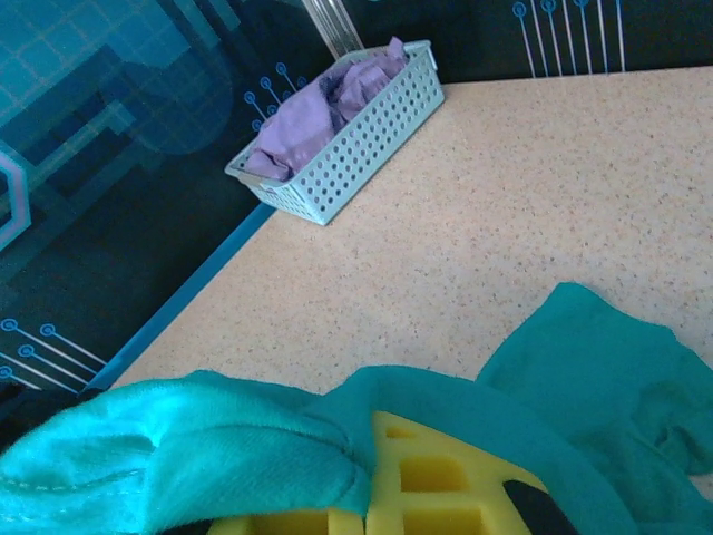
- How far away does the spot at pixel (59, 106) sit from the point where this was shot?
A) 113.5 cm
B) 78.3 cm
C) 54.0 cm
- C
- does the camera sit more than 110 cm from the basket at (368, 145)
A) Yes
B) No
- B
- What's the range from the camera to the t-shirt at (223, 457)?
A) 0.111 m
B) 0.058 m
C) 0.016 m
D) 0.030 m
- B
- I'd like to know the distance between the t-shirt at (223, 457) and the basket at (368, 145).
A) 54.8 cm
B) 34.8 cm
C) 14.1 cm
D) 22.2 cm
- A
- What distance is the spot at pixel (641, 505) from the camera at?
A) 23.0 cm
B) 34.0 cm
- A
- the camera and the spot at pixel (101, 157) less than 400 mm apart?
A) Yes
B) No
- B
